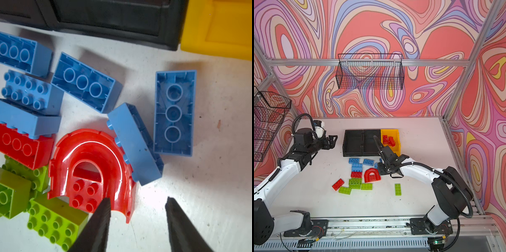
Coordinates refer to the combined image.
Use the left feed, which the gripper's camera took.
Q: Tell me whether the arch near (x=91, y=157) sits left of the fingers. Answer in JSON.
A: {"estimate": true}
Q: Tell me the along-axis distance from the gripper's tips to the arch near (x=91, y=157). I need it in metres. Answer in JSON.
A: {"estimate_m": 0.053}
